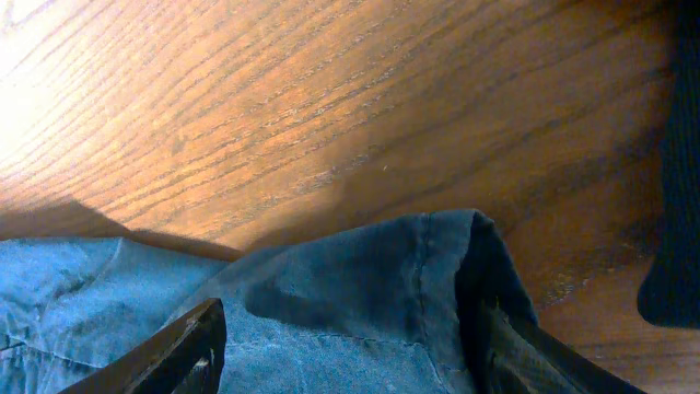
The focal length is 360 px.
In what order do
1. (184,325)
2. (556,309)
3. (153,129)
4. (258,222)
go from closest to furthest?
(184,325)
(556,309)
(258,222)
(153,129)

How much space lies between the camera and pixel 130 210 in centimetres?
18.7

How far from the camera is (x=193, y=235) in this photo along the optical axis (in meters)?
0.164

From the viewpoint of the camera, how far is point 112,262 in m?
0.176

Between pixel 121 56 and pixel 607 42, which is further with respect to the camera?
pixel 121 56

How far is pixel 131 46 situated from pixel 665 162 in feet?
0.723

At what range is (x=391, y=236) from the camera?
4.01 inches

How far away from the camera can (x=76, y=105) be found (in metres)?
0.210

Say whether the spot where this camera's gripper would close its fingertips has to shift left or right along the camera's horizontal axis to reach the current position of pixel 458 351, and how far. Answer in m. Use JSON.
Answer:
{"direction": "right", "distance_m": 0.028}

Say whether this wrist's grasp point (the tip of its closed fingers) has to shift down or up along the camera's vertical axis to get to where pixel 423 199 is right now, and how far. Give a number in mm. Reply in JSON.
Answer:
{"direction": "up", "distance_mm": 34}

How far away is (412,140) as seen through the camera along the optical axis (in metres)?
0.112

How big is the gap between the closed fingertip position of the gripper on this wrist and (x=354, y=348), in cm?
1.5

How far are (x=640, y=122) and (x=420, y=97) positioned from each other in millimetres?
55

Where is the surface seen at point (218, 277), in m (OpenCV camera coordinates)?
(-0.050, 0.032, 0.137)

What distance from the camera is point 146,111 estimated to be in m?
0.177

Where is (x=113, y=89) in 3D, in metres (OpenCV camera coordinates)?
(-0.126, -0.058, 0.190)

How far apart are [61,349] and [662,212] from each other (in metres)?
0.256

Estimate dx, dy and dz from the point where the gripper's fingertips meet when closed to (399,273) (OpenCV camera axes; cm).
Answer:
(1.5, -1.3, 0.5)

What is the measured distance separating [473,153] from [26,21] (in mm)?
301

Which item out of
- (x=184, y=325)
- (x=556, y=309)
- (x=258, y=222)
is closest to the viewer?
(x=184, y=325)

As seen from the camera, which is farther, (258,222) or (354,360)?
(258,222)

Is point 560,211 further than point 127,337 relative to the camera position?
No

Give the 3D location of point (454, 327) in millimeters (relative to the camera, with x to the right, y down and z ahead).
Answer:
(27, 33, 89)

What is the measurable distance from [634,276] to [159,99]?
195 mm

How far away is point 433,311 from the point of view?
9.2cm

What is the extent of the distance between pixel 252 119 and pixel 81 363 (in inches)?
5.97

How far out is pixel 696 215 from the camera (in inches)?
2.96
